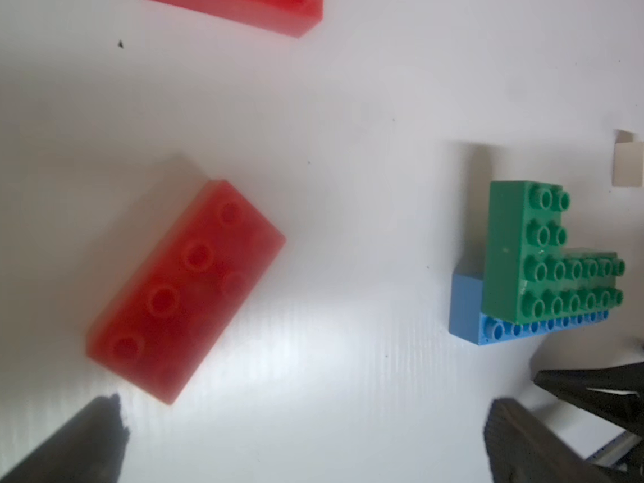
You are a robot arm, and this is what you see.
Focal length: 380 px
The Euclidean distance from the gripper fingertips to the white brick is 31.4 centimetres.
